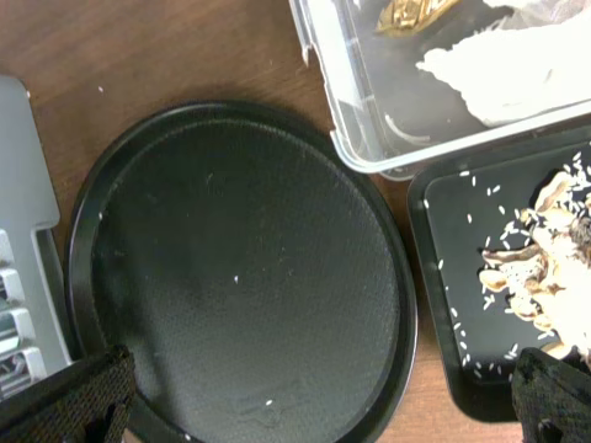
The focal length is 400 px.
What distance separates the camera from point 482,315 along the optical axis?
0.302 m

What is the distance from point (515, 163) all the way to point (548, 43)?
0.279 feet

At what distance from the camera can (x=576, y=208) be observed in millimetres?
270

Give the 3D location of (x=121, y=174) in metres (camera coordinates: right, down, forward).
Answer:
(-0.176, -0.048, 0.418)

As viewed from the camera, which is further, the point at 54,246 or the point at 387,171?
the point at 54,246

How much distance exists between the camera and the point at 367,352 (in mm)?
337

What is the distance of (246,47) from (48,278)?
31.1 cm

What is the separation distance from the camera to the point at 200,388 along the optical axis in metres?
0.408

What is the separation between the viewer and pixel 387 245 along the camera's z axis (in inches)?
12.72

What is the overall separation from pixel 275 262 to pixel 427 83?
197 millimetres

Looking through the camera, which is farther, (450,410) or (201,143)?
(201,143)

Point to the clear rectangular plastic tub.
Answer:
(351, 134)

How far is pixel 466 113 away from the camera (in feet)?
0.950

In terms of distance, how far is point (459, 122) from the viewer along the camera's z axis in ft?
0.957

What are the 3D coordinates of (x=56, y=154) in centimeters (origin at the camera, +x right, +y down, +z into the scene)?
(-26.1, -7.4, 45.2)

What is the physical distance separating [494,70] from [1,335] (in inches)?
18.59

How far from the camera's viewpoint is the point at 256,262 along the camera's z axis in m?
0.369
